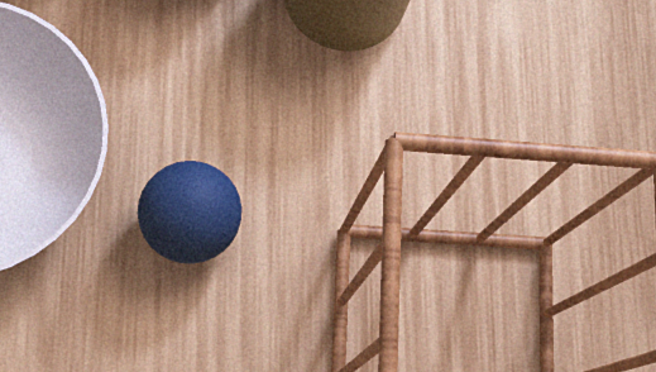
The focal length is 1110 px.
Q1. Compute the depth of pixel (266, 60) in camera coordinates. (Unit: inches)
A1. roughly 31.2 inches

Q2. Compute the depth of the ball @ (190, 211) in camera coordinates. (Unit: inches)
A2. roughly 27.2 inches

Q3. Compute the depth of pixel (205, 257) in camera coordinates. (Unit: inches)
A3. roughly 28.0 inches

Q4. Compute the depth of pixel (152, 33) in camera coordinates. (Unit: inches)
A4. roughly 31.1 inches

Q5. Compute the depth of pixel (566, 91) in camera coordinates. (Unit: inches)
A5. roughly 32.0 inches

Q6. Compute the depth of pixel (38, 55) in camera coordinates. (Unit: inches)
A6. roughly 29.3 inches

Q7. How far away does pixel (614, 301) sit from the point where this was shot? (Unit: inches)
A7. roughly 30.5 inches

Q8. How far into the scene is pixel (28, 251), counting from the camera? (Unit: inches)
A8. roughly 27.2 inches

